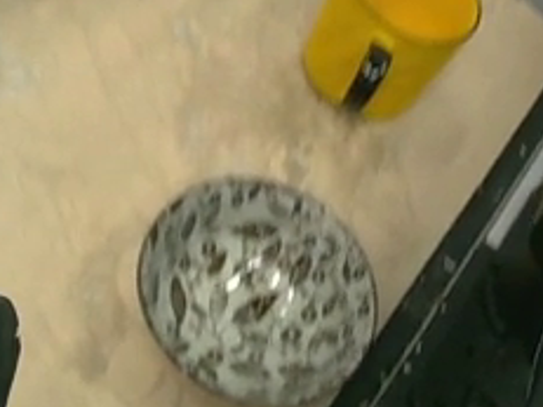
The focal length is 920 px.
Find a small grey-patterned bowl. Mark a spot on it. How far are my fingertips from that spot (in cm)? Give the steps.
Where the fingertips would meet: pixel (287, 317), depth ≈ 14.8 cm
Small grey-patterned bowl: pixel (257, 285), depth ≈ 48.1 cm
Ahead = object depth − fingertip depth = 48.1 − 14.8 = 33.3 cm
Right of the fingertips ≈ -3.5 cm
Down from the fingertips ≈ 3.9 cm
Straight-line distance = √(ahead² + right² + down²) = √(33.3² + (-3.5)² + 3.9²) = 33.7 cm
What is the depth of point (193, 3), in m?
0.585
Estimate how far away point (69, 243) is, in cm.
46.6
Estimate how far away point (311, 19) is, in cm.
61.9
